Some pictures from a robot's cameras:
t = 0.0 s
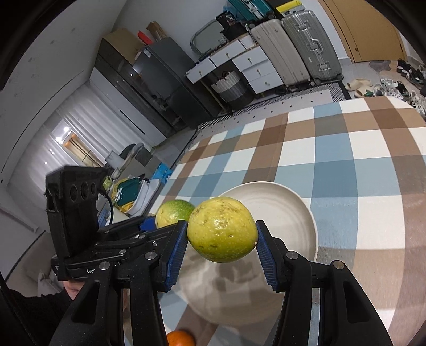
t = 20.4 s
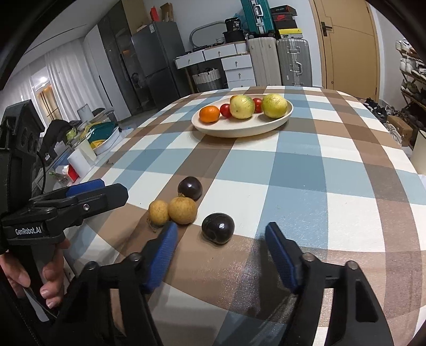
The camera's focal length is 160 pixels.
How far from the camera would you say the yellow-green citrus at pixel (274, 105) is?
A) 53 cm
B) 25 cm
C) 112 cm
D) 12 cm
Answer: B) 25 cm
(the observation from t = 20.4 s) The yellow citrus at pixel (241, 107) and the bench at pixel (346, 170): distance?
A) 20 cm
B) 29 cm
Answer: A) 20 cm
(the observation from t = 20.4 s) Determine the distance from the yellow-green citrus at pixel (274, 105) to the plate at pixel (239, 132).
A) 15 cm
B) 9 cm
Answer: B) 9 cm
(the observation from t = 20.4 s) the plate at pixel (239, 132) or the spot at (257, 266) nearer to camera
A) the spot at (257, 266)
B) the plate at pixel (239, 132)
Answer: A) the spot at (257, 266)
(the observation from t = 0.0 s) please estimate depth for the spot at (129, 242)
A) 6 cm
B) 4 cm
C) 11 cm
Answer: C) 11 cm
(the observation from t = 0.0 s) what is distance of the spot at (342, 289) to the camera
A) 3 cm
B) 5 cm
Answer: B) 5 cm
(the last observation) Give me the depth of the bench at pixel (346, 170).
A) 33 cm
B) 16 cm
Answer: B) 16 cm
